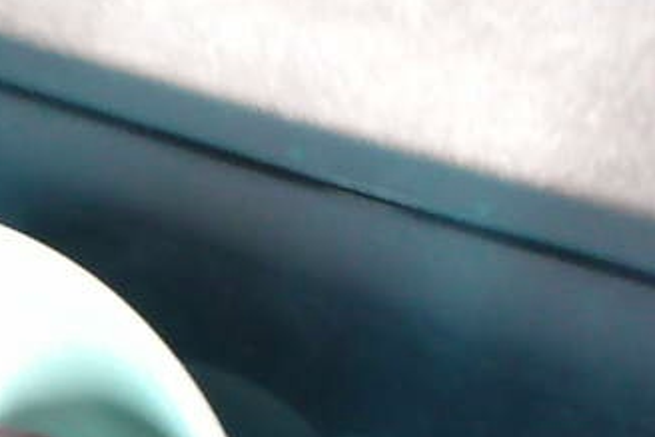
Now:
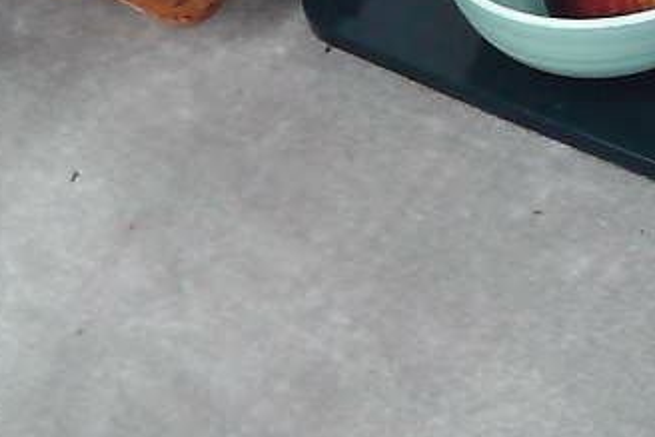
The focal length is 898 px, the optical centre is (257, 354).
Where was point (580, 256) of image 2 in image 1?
out of view
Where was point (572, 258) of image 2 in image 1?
out of view
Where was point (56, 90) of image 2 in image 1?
out of view
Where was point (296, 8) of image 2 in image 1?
out of view
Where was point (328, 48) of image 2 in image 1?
out of view
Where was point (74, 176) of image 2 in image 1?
out of view
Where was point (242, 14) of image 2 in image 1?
out of view
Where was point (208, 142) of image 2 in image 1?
out of view
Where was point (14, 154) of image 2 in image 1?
out of view
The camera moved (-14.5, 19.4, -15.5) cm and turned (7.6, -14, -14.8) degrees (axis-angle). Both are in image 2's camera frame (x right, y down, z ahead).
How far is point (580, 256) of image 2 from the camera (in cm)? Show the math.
Match in image 1: out of view, so can't triangulate
Estimated depth ~ 30.4 cm
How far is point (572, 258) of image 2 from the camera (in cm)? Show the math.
Match in image 1: out of view, so can't triangulate
Estimated depth ~ 30.5 cm
